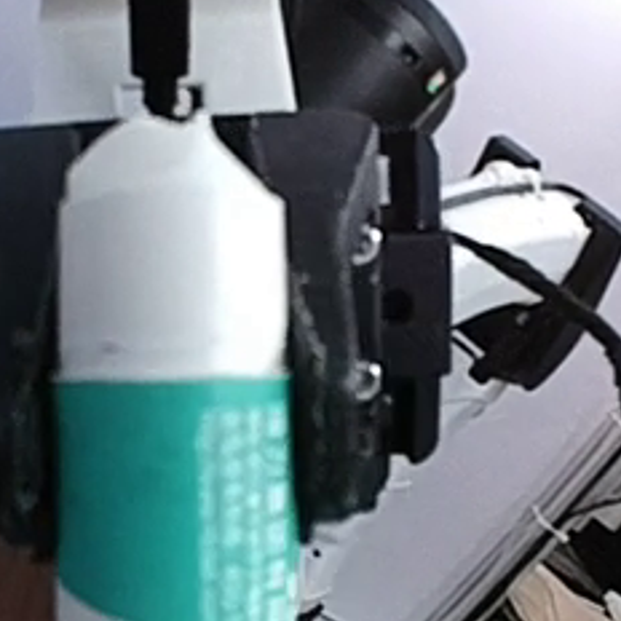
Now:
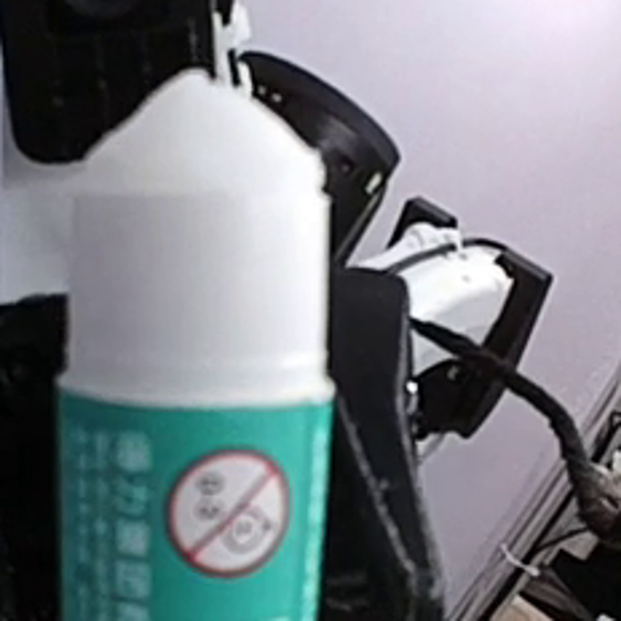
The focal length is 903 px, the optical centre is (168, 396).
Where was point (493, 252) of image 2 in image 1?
[573, 199]
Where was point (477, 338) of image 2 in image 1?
[559, 286]
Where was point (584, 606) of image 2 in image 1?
[595, 580]
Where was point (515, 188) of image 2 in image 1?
[590, 145]
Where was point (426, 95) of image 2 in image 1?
[511, 38]
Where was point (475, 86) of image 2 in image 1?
[561, 36]
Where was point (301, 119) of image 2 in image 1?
moved
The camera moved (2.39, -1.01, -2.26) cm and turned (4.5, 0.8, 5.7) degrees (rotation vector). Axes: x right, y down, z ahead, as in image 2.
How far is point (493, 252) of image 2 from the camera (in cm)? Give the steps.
Match in image 1: (573, 199)
Lens distortion: too large to triangulate
Estimated depth ≈ 45.5 cm
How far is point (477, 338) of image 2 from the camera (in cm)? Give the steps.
Match in image 1: (559, 286)
Lens distortion: too large to triangulate
Estimated depth ≈ 44.6 cm
